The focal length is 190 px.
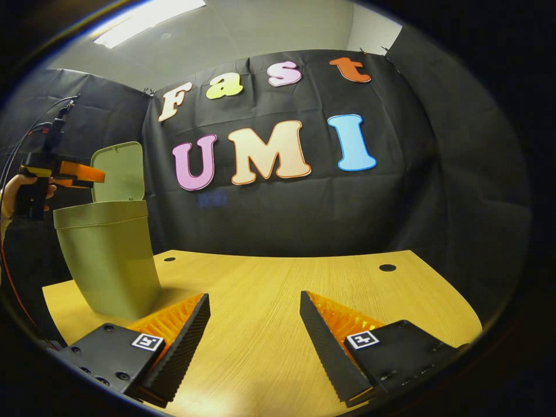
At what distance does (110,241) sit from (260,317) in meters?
0.331

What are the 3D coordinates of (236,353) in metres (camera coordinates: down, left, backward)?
(0.250, 0.055, -0.205)

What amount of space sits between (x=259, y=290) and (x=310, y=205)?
0.464m

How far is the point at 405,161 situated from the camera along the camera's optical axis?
27.35 inches

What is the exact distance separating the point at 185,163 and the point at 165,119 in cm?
49.2

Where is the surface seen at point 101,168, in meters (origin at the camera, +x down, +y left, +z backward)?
(-0.146, 0.464, -0.335)

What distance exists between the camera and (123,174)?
36.8cm

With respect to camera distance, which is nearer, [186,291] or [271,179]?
[186,291]

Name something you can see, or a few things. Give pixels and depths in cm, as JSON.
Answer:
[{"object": "pale green plastic desktop bin", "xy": [108, 260], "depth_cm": 22.2}, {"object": "light wooden tabletop", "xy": [279, 301], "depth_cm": 38.0}]

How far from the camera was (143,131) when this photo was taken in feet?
3.322

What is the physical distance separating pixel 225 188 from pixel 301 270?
0.560 meters

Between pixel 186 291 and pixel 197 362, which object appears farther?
pixel 186 291

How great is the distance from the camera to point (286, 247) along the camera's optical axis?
32.07 inches

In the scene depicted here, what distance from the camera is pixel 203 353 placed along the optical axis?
0.195m

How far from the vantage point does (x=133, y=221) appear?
301 mm

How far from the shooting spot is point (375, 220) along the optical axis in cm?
73.0

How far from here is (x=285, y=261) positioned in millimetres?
664

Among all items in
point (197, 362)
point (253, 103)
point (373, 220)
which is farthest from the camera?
point (253, 103)
